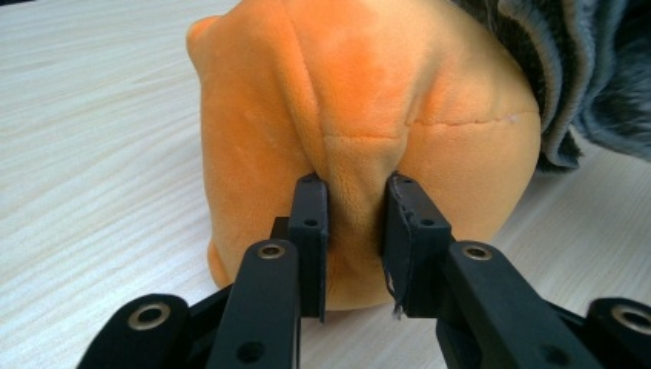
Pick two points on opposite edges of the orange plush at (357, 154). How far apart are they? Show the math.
Real size ≈ 12.6 cm
Edge pixels: (204, 154), (538, 154)
Size in the image = 538 - 204 = 334 px
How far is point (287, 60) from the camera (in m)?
0.106
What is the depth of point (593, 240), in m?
0.181
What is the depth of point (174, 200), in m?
0.175
